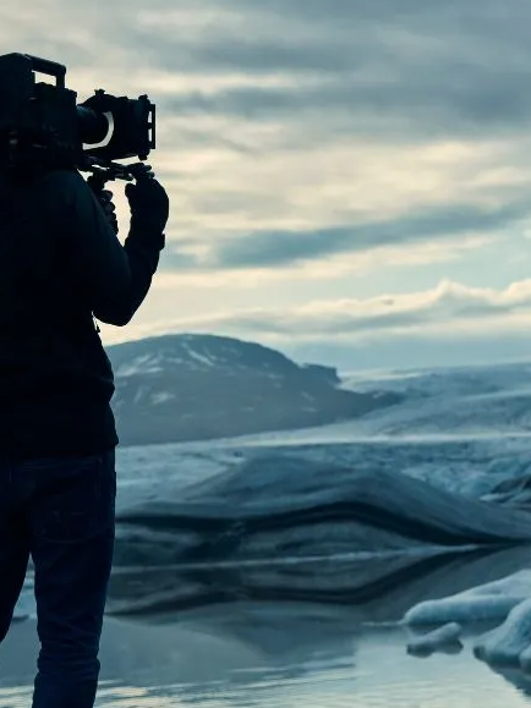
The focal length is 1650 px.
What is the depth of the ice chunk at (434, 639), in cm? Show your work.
Opposite edges: (407, 643), (461, 636)
True span ≈ 30.3 cm
Span in pixels = √((461 - 407)² + (643 - 636)²) = 54 px
Distance from the camera = focal length × true span / span in pixels = 1650 × 30.3 / 54 = 925.8 cm
